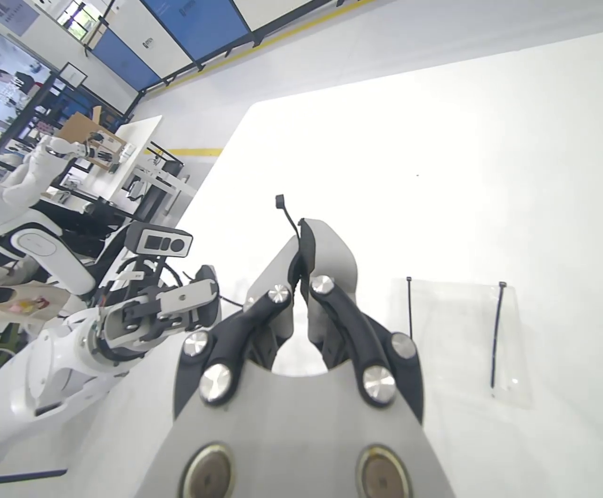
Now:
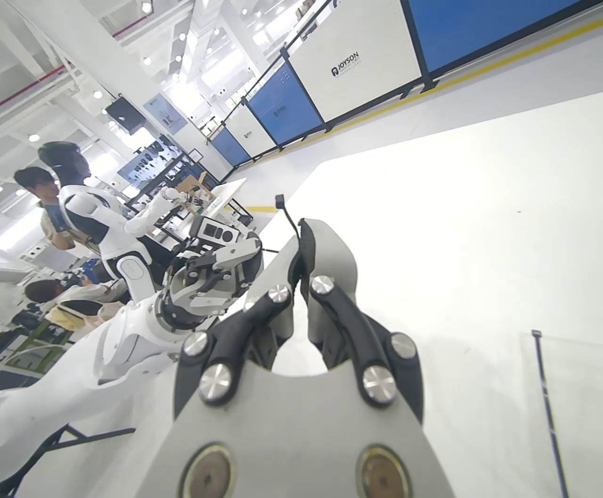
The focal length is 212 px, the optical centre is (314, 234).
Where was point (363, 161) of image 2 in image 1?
[296, 112]
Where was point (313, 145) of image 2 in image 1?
[241, 64]
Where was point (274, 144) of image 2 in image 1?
[189, 60]
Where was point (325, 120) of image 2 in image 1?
[251, 27]
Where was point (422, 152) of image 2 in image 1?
[352, 107]
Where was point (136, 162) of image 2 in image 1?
out of view
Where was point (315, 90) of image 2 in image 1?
out of view
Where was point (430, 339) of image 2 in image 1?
hidden
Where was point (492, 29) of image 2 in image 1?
out of view
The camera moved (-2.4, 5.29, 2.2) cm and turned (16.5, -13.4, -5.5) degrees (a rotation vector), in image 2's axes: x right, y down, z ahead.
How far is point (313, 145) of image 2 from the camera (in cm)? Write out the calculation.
Match in image 1: (241, 64)
Lens distortion: small
Without the rotation = (241, 64) rotated by (-16.5, 13.4, 5.5) degrees = (311, 149)
Parallax in y = 149 - 145 = 4 px, too small to triangulate
Depth ≈ 302.3 cm
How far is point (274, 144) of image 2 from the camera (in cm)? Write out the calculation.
Match in image 1: (189, 60)
Lens distortion: small
Without the rotation = (189, 60) rotated by (-16.5, 13.4, 5.5) degrees = (273, 148)
Parallax in y = 148 - 144 = 4 px, too small to triangulate
Depth ≈ 385.3 cm
